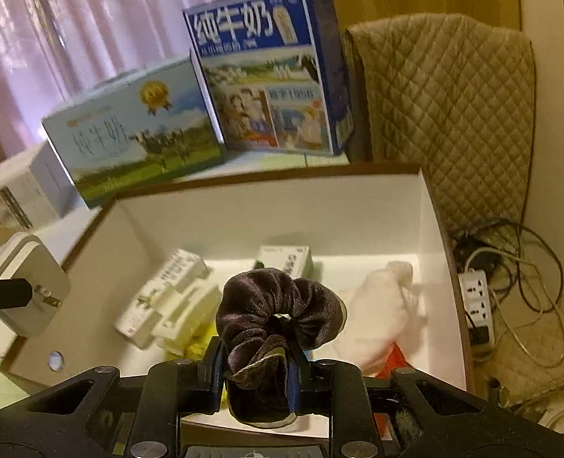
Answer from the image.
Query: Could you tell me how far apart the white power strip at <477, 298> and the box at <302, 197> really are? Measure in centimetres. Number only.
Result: 44.1
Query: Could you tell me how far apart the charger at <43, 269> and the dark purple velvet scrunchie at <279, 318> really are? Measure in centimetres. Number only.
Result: 18.2
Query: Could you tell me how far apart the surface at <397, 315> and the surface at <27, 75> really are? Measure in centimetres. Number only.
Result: 176.0
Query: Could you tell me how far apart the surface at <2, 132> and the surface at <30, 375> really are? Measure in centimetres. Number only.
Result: 175.1
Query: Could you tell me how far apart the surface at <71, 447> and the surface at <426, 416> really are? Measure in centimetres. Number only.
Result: 7.0
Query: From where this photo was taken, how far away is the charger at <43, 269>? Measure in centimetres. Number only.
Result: 21.0
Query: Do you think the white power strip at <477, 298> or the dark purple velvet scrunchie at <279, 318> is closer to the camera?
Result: dark purple velvet scrunchie
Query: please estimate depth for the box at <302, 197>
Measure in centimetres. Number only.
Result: 35.8
